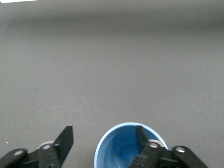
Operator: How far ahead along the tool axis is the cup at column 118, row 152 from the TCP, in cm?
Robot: Still 5.3 cm.
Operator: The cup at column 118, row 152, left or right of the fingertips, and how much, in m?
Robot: Should be 0.020 m right.
